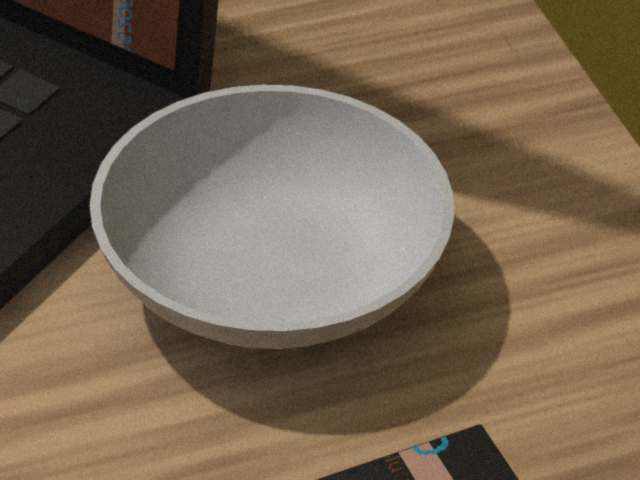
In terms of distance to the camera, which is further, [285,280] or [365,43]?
[365,43]

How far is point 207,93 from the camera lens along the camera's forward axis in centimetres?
59.9

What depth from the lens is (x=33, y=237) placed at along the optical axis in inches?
22.60

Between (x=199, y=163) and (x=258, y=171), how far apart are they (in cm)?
1.9

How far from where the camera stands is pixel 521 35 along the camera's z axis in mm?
671

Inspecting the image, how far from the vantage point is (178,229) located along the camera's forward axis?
1.930 ft

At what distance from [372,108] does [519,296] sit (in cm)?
7.3

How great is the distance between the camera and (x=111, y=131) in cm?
61.0

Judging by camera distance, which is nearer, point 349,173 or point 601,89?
point 349,173

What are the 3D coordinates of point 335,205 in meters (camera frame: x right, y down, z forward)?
(0.005, -0.011, 0.598)

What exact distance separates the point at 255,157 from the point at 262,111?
14mm

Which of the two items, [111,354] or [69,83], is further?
[69,83]

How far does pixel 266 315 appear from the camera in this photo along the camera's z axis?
56.5 centimetres

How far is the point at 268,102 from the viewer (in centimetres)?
60.2

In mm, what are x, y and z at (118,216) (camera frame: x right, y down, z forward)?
(-59, -7, 573)

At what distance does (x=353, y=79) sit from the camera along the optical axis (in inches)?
25.63
